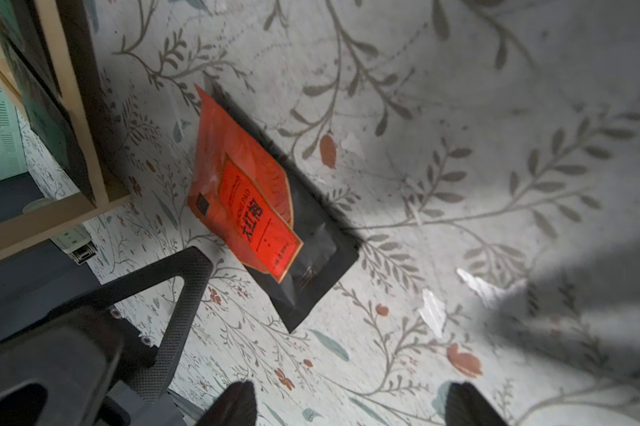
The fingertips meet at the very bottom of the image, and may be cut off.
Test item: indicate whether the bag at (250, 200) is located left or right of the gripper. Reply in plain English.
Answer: left
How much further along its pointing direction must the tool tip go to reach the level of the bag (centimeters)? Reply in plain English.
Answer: 7cm from the fingertips.
